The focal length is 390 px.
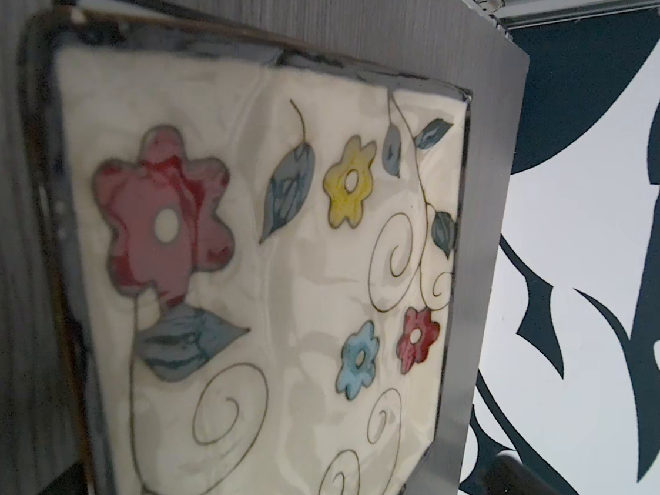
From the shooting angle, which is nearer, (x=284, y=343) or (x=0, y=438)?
(x=0, y=438)

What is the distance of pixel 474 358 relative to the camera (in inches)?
17.28

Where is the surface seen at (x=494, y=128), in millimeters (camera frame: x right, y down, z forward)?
(139, -95, 356)

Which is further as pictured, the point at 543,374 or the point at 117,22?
the point at 543,374

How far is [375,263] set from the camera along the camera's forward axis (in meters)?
0.18

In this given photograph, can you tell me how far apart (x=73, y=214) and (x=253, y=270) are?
56 mm

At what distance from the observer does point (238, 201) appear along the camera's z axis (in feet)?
0.35

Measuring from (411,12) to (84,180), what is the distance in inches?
7.80

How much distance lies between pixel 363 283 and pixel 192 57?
0.12m

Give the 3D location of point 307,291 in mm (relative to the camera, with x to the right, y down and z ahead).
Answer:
(-9, 15, 144)

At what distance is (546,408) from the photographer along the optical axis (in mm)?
468

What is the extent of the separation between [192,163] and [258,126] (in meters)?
0.02

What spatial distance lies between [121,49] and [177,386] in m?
0.07

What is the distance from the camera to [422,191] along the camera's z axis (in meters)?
0.20

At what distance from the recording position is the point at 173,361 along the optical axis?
96mm

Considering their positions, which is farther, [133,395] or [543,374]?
[543,374]

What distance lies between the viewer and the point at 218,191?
0.10 meters

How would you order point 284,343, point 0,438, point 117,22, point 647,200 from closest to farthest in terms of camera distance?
point 117,22
point 0,438
point 284,343
point 647,200

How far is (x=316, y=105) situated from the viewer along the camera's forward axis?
122mm

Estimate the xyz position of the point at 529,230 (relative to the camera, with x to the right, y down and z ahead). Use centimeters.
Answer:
(21.3, -1.7, 45.2)

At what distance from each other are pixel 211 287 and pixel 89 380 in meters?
0.04

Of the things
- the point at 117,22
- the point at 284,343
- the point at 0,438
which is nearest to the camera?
the point at 117,22

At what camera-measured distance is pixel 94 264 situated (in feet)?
0.24
